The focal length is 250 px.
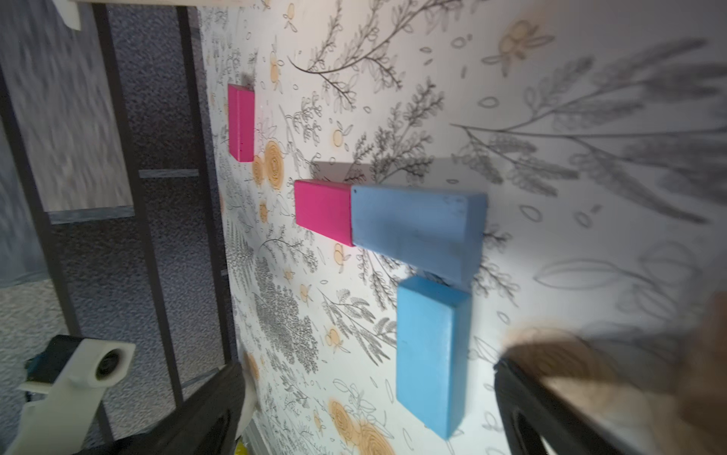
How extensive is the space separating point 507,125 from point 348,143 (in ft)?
0.28

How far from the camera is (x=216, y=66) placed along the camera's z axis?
30.4 cm

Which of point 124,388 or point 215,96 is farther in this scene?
point 124,388

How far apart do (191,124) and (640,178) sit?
1.628 feet

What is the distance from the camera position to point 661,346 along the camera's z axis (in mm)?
66

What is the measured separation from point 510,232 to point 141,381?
1.935 ft

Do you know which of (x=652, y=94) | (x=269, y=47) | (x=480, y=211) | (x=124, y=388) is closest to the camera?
(x=652, y=94)

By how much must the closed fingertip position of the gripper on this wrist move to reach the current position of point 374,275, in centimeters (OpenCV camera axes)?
(0.4, -2.6, 5.2)

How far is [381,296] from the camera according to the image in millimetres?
145

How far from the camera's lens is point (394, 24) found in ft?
0.37

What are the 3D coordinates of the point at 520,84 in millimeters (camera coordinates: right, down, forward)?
(49, -43, 81)

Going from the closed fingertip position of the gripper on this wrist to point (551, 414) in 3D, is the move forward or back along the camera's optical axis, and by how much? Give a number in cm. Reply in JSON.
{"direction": "back", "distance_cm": 2.5}

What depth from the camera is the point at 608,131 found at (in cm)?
6.8

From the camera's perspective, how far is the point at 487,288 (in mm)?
99

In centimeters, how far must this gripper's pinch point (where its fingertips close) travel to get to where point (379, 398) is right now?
8.3

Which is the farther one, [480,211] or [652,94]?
[480,211]

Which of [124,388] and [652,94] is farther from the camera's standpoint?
[124,388]

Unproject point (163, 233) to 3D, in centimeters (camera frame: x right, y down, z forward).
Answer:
(-32.1, 0.6, 39.9)

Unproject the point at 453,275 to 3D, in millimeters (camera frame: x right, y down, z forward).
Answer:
(32, 16, 93)

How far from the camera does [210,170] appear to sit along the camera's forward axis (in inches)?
16.73

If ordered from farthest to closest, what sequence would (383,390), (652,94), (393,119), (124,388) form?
(124,388), (383,390), (393,119), (652,94)

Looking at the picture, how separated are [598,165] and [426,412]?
4.25 inches

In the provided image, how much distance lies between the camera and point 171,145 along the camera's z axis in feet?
1.26

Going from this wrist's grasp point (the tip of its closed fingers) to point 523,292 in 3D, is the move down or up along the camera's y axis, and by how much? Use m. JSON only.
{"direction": "up", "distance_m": 0.030}

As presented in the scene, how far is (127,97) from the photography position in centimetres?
34.2

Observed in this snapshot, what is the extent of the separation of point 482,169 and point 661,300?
0.06 m

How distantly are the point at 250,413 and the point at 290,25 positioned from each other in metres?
0.46
